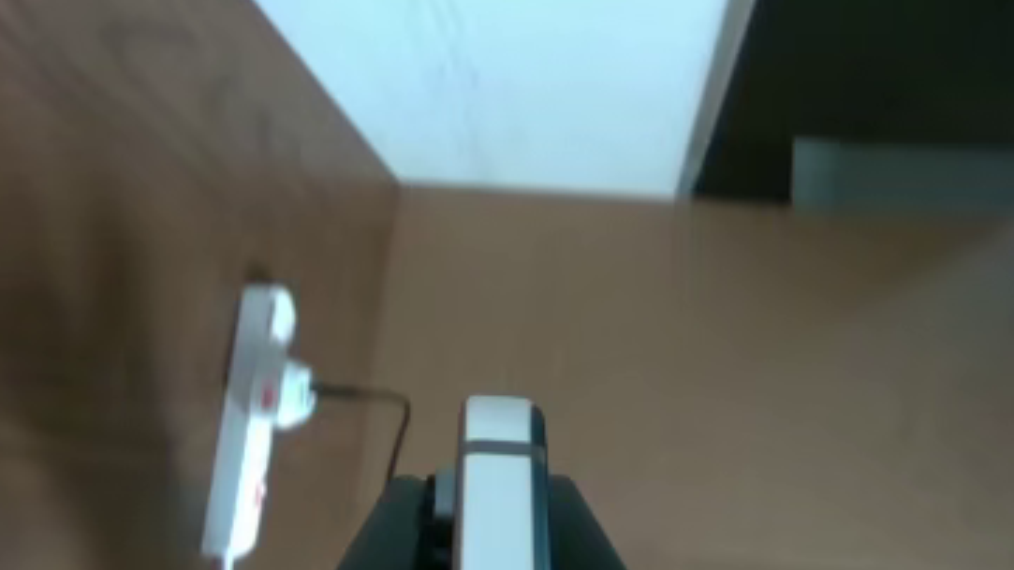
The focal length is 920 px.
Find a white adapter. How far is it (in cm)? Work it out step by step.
Pixel: (271, 397)
Edge pixels: (245, 554), (286, 293)
Size in pixels = √((286 − 245)² + (554 − 293)²) = 264 px
Physical size ≈ 20.6 cm
Distance = focal length × physical size / size in pixels = 920 × 20.6 / 264 = 71.8 cm
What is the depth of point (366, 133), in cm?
102.1
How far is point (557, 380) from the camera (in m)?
1.09
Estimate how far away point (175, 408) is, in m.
0.64
